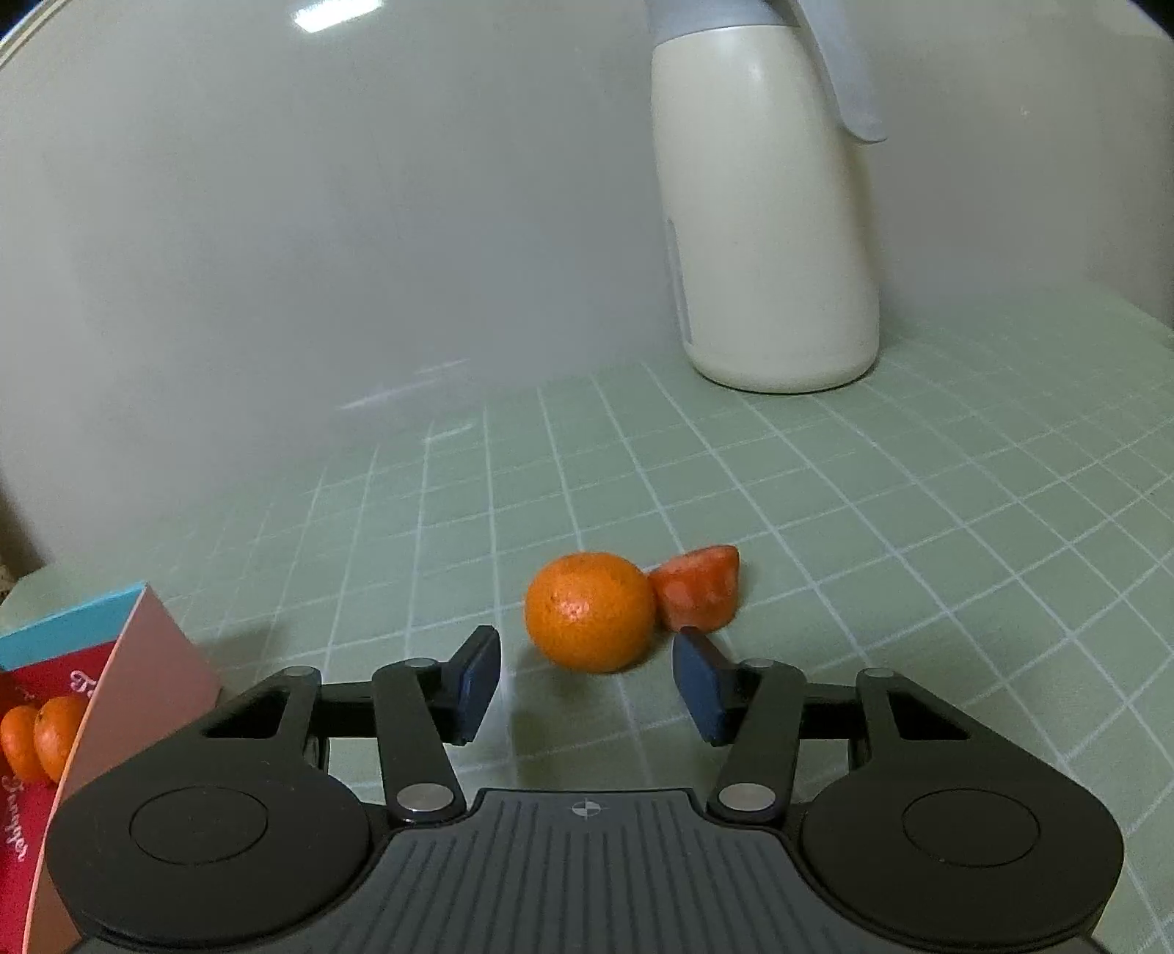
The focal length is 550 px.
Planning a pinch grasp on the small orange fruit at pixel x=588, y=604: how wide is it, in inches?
roughly 1.5 in
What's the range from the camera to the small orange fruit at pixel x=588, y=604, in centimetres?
It's 15.2 cm away.
